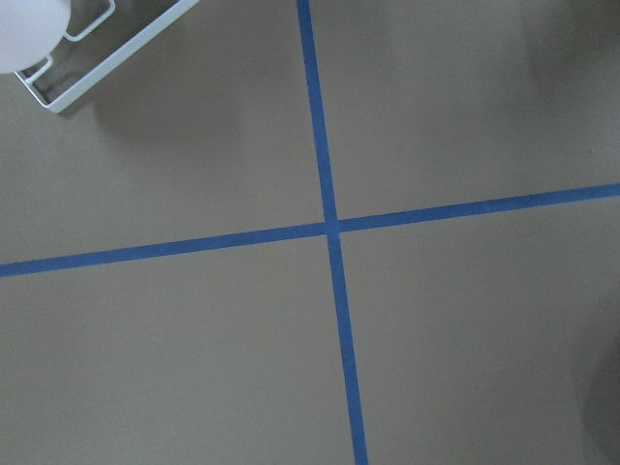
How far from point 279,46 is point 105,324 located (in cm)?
26.1

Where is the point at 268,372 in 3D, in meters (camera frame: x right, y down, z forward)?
(-0.033, 0.110, 0.360)

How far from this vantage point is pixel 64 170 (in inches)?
14.09

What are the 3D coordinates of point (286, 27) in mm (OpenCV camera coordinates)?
(-19, -163, 355)

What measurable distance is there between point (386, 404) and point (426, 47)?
0.927 feet

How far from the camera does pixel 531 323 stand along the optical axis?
0.352 m

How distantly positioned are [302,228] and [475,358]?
170mm

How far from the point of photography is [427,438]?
0.359 meters

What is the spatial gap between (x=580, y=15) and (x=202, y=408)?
1.403 ft

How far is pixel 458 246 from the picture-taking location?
0.353 m

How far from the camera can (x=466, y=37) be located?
350 mm

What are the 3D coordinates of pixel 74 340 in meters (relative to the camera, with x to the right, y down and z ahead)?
(-0.190, 0.085, 0.362)

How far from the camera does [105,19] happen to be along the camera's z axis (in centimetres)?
35.3

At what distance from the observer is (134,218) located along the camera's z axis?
0.357 m

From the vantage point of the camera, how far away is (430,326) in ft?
1.161

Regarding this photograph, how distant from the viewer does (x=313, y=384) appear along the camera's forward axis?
36.0 cm

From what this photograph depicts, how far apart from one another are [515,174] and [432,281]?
0.105 metres

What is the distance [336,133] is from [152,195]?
0.502 feet
